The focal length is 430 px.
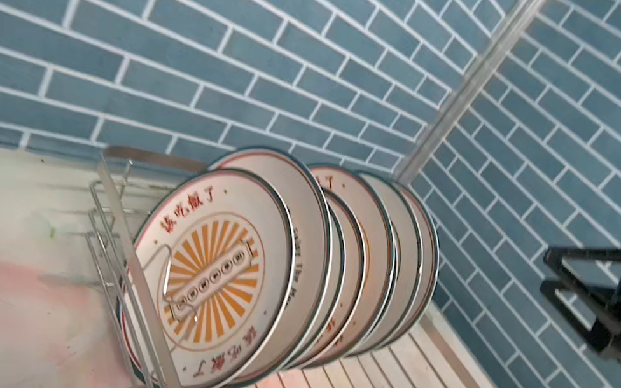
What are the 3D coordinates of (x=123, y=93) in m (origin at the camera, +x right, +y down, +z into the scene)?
(-0.218, -0.112, 0.571)

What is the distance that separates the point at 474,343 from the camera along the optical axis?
769 mm

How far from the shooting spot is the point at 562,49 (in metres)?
0.717

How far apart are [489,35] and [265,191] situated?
0.628 metres

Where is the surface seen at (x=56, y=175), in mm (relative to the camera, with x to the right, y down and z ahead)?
(-274, -18, 536)

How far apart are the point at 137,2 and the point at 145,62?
66mm

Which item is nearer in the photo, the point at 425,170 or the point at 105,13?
the point at 105,13

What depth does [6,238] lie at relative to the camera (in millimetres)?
442

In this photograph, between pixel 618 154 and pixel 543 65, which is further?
pixel 543 65

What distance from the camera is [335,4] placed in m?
0.613

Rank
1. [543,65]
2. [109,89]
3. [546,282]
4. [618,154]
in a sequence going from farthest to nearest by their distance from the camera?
[543,65]
[618,154]
[109,89]
[546,282]

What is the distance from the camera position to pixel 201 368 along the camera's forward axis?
357 mm

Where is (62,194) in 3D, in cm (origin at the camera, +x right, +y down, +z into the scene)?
(-25.9, 0.2, 51.8)

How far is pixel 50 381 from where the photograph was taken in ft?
1.188

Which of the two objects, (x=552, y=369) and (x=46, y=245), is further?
(x=552, y=369)

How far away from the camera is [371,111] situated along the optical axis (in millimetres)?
784

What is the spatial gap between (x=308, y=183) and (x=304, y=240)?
1.79 inches

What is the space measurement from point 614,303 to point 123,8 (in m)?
0.546

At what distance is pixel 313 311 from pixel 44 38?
0.393 m

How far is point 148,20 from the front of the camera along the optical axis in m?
0.529

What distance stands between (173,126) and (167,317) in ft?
0.992

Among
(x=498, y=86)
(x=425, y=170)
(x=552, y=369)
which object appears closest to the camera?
(x=552, y=369)

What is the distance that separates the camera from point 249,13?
0.571 meters
